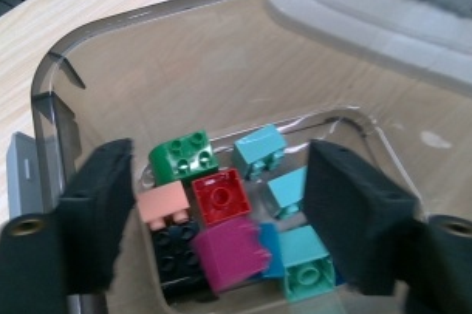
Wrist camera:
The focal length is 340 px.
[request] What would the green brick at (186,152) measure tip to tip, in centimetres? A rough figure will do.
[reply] 5
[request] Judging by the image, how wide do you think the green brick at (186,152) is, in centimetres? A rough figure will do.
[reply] 3
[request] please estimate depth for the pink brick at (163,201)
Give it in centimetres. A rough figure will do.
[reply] 22
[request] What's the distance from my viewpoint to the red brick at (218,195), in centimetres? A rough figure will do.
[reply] 23
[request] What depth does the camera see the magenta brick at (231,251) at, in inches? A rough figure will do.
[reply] 8
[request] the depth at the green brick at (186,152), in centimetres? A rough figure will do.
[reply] 24
